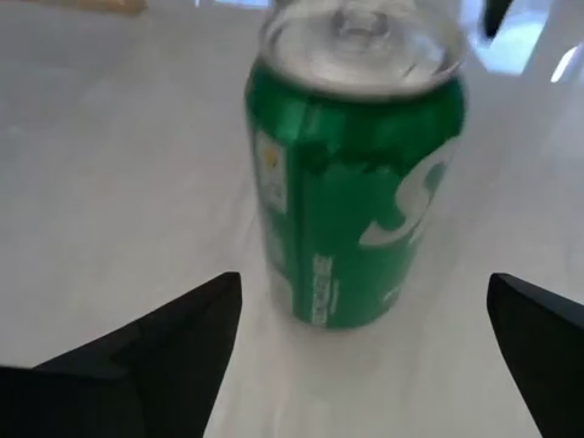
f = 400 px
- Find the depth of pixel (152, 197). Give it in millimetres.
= 238
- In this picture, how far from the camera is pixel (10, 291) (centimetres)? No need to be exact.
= 20
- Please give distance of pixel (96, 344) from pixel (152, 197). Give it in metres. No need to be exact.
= 0.18
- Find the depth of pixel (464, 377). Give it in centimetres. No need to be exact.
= 17
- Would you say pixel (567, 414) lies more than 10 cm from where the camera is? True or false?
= False
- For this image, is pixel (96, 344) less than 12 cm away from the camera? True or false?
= True
